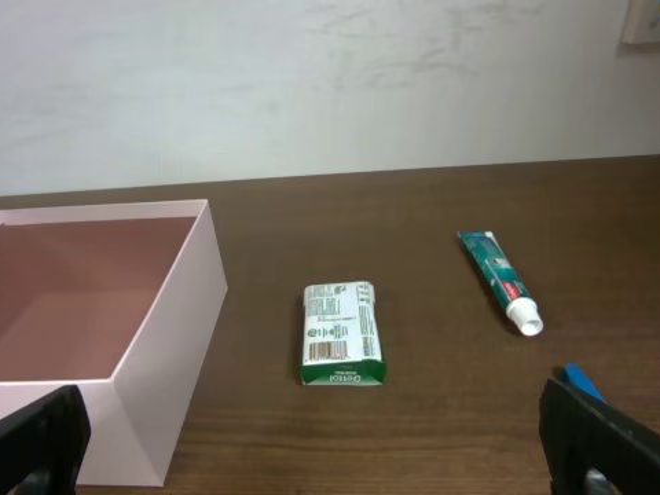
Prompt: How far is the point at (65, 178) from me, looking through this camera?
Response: 629 mm

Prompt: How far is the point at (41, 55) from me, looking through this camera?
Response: 536 mm

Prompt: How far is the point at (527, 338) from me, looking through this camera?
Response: 340 mm

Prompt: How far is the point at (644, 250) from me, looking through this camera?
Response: 426 mm

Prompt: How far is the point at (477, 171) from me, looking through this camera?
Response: 597 mm

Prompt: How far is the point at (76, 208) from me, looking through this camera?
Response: 362 mm

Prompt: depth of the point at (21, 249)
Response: 385 mm

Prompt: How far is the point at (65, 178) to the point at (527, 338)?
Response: 631 mm

